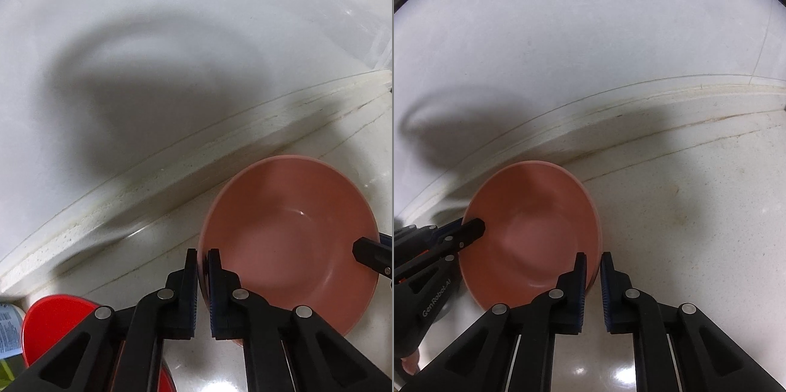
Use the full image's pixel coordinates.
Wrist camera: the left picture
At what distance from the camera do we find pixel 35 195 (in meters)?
0.091

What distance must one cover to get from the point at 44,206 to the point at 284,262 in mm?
167

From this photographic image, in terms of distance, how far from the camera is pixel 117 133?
0.311 ft

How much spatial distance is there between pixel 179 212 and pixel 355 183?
0.600 ft

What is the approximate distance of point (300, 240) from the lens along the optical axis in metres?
0.134

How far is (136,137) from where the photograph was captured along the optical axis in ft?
0.343

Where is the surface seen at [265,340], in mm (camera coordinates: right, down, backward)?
(22, 45, -49)

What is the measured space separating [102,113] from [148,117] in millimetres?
25

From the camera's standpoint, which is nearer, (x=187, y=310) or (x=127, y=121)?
(x=187, y=310)

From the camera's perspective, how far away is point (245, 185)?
11.9 cm

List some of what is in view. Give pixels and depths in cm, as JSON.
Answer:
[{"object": "red dish", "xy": [52, 322], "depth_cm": 9.5}, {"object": "salmon-pink bowl", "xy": [291, 236], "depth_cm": 13.5}, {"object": "raised backsplash ledge", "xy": [138, 189], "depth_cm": 13.3}]

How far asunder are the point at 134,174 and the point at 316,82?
0.168m

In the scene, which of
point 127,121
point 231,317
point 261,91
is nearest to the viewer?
point 231,317

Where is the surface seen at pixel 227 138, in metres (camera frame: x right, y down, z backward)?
(0.022, -0.041, -0.139)

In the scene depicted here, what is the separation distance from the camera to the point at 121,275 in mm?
150

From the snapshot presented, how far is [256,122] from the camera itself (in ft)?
0.458

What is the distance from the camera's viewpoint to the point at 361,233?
0.103 meters

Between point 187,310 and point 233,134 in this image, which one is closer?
point 187,310
